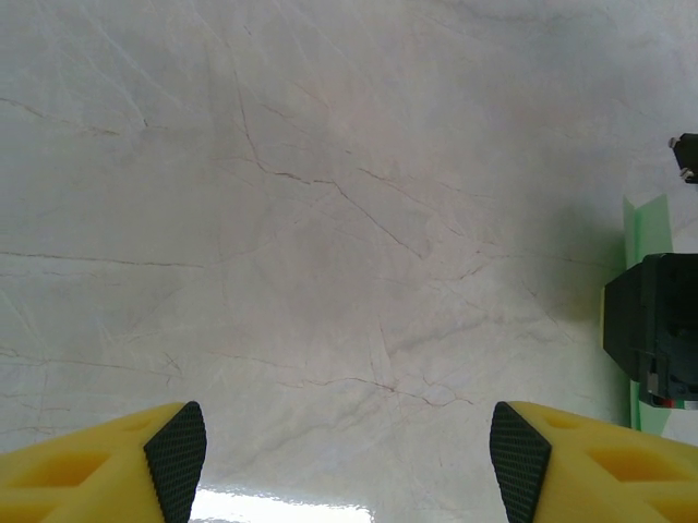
Q: Does point x=144, y=377 lie beyond 8in of the camera?
A: Nope
Q: What's the distance from my viewpoint to point x=696, y=243, in inches? Leave out the unit.
A: 13.1
Q: Point x=241, y=425 and point x=170, y=320: distance, in inches? Leave out the unit.
A: 2.1
Q: How far are point x=362, y=293 and point x=618, y=70 from each other, in inches? Leave out the unit.
A: 10.3
Q: Give the depth of point x=61, y=377 relative to the camera. Measure in inches. Leave out the unit.
A: 5.9
Q: Compute the depth of point x=618, y=70 in camera coordinates. Measure in inches. Leave out the unit.
A: 11.9
Q: the depth at point x=241, y=425, in inches? Leave out the unit.
A: 6.9
Q: For point x=362, y=293 and point x=170, y=320, whose distance to the camera is larger?
A: point x=362, y=293
